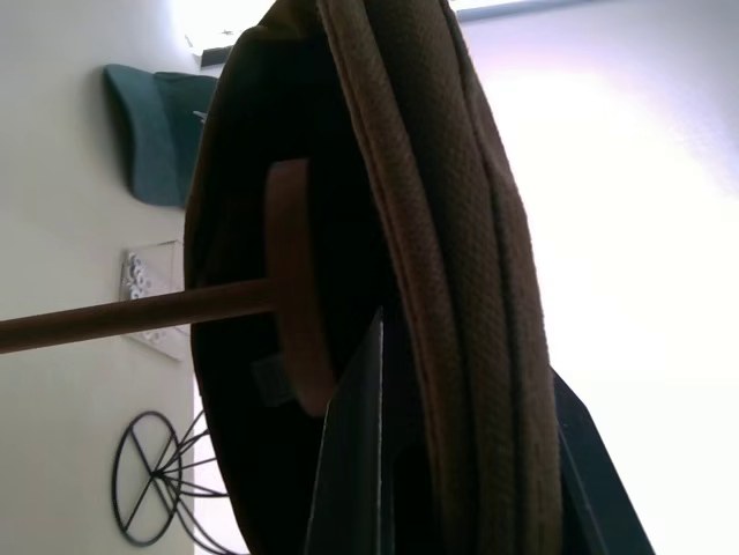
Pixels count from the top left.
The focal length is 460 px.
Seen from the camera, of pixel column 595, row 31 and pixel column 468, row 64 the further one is pixel column 595, row 31.
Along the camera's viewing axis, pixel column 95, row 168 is 46.8 centimetres out.
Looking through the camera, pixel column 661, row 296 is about 69.5 centimetres away.
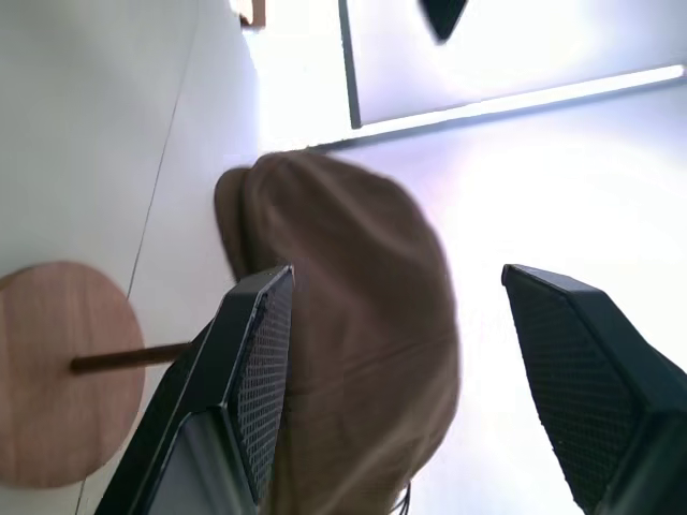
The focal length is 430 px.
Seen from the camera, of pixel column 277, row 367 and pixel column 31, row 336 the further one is pixel column 31, row 336.
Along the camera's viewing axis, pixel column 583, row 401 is 6.9 centimetres out.
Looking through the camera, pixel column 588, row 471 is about 6.7 centimetres away.
